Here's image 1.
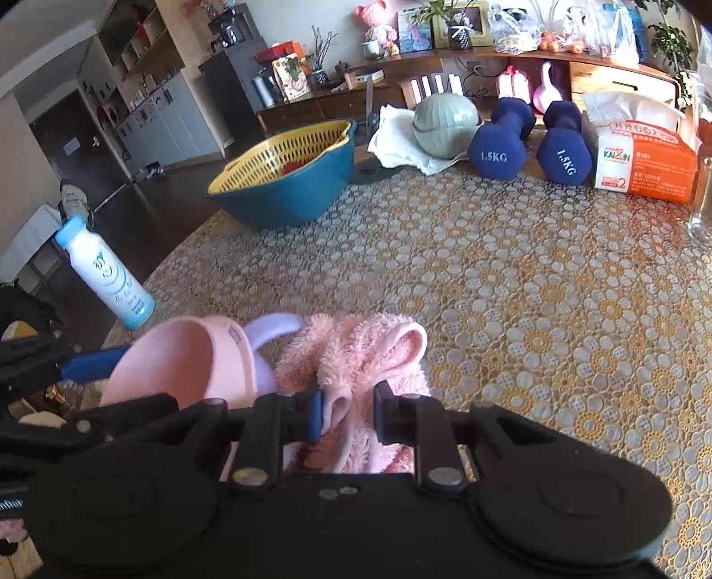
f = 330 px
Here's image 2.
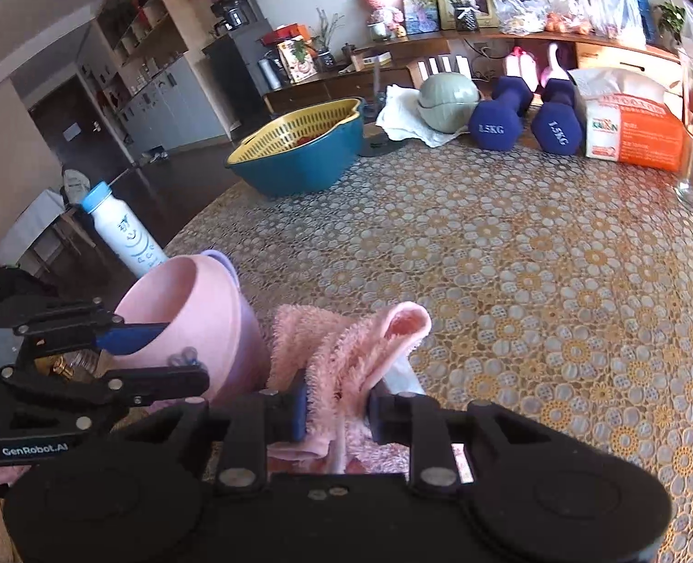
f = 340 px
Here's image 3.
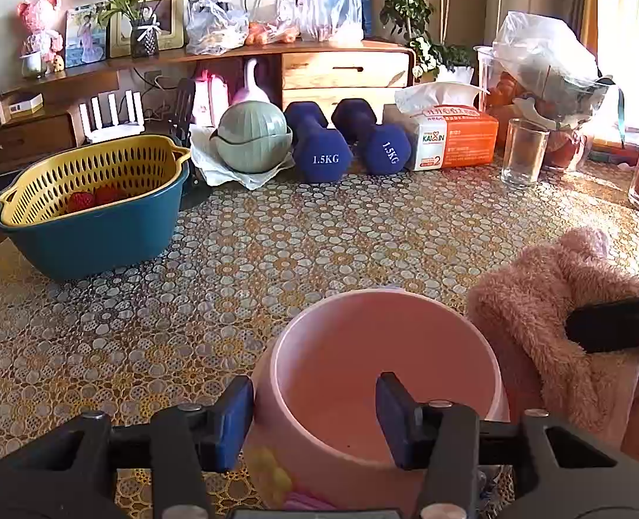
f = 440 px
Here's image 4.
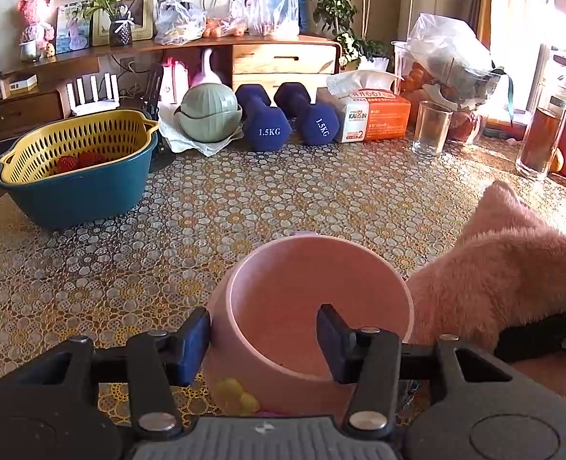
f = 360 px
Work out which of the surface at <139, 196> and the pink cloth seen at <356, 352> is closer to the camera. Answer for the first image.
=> the pink cloth seen at <356, 352>
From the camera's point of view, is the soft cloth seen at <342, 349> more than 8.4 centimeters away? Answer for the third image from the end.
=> yes
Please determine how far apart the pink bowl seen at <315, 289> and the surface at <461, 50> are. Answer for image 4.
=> about 51.7 centimeters
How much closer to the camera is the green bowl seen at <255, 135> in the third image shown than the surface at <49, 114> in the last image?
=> 93.4 centimeters
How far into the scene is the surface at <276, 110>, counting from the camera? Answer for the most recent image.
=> about 47.7 centimeters
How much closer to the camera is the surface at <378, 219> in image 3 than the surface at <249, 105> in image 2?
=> 195.5 centimeters
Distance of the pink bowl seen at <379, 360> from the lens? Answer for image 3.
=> about 18.2 centimeters
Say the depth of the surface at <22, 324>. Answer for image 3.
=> about 30.6 centimeters
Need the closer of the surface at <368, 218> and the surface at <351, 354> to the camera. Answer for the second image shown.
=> the surface at <351, 354>
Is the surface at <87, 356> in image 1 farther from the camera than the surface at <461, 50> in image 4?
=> no
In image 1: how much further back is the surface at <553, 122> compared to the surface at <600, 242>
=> about 10.3 centimeters
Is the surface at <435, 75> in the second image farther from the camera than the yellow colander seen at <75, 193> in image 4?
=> yes
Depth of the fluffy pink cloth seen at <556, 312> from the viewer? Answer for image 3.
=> about 16.3 centimeters
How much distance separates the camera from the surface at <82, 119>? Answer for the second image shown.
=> about 321.0 centimeters
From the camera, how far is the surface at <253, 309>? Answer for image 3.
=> about 32.8 centimeters
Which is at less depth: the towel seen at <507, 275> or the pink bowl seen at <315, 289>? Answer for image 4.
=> the towel
